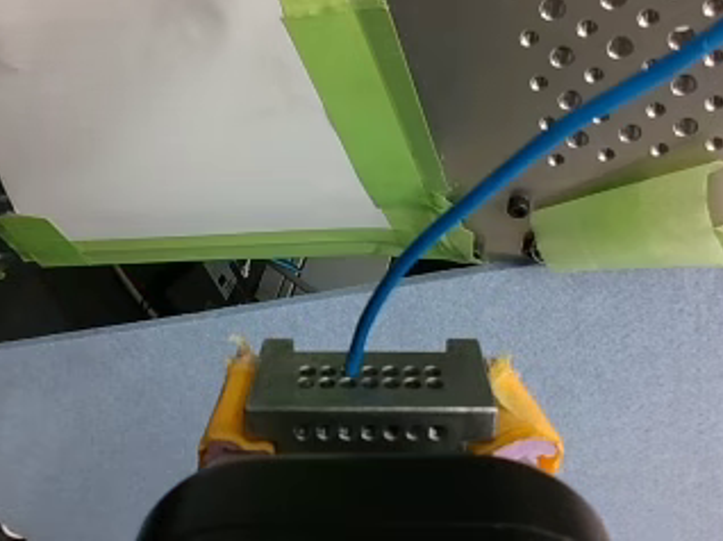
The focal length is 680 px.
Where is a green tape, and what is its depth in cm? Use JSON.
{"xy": [637, 226], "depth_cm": 30.0}
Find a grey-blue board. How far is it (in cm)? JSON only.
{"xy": [51, 423], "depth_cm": 50.3}
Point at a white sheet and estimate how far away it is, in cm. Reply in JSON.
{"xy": [139, 101], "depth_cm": 34.0}
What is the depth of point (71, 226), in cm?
45.8
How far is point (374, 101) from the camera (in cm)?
29.3
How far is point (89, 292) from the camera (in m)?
0.76
